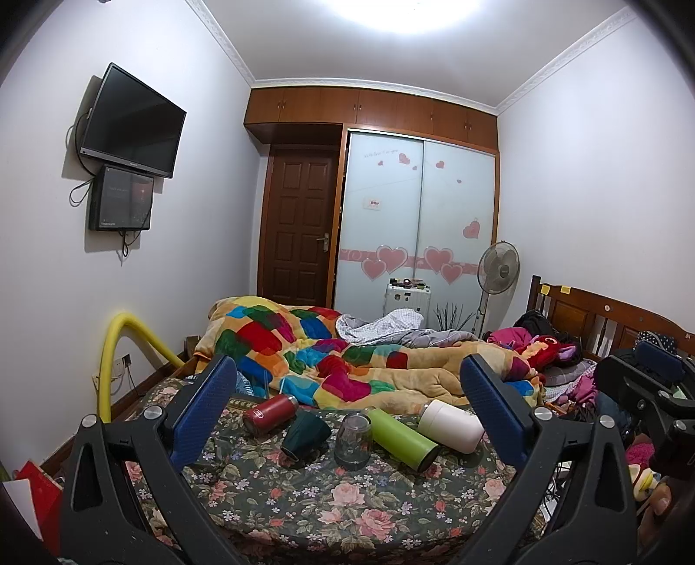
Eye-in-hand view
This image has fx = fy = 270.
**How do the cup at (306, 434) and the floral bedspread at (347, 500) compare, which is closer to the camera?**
the floral bedspread

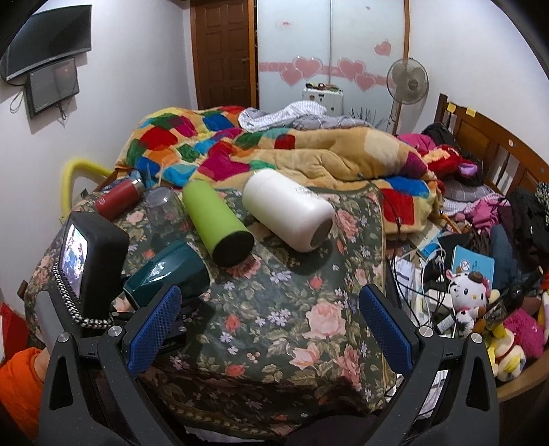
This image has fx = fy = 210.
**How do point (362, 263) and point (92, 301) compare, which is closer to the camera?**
point (92, 301)

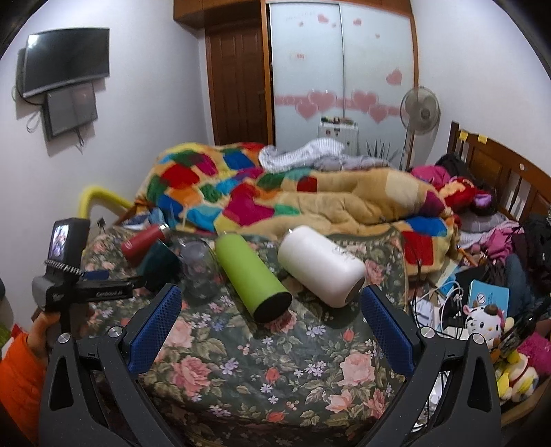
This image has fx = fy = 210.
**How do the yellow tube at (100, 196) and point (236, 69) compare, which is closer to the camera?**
the yellow tube at (100, 196)

